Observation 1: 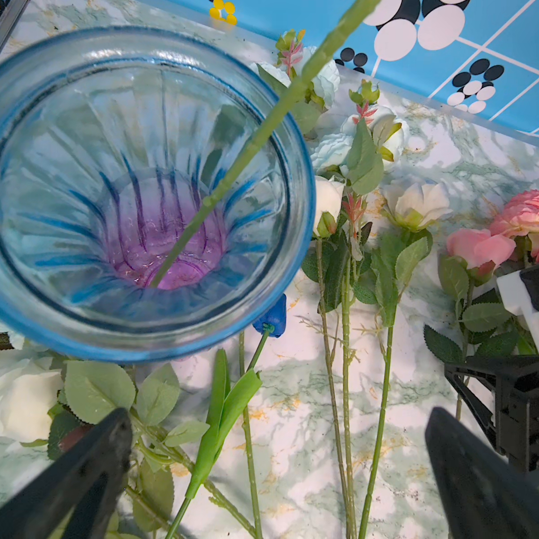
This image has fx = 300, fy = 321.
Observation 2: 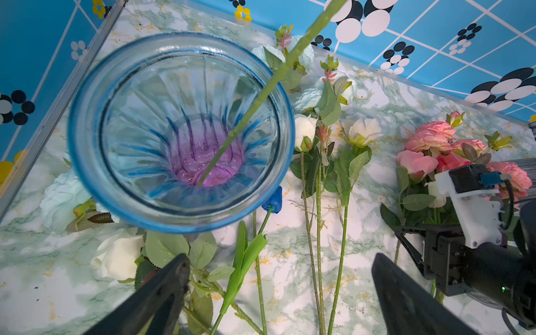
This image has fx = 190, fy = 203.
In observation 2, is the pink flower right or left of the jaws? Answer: Right
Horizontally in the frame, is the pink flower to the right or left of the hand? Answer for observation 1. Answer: Right
